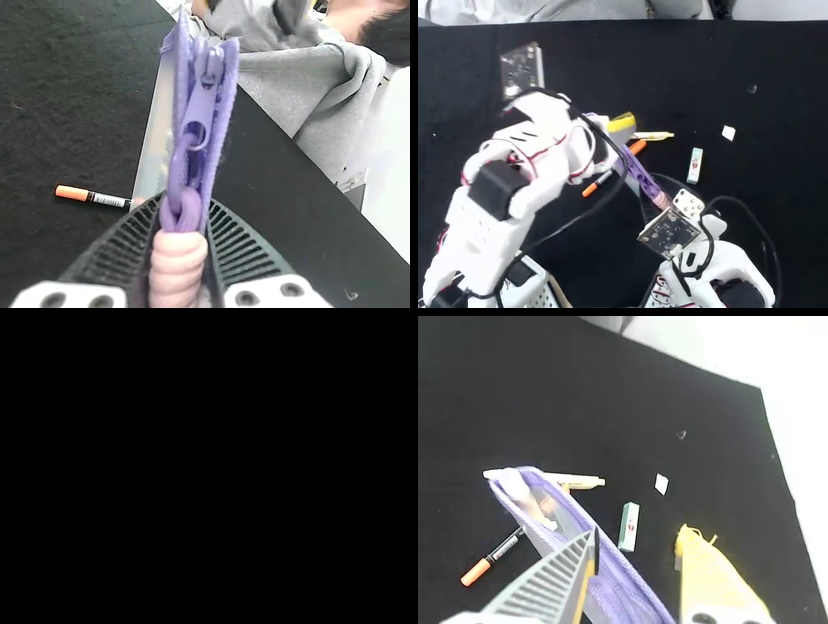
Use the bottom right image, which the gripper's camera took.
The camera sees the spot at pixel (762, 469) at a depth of 601 millimetres.
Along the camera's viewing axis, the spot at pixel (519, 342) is 387 millimetres out.
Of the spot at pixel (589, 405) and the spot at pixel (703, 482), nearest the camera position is the spot at pixel (589, 405).
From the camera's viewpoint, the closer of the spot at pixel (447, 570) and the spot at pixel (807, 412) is the spot at pixel (447, 570).
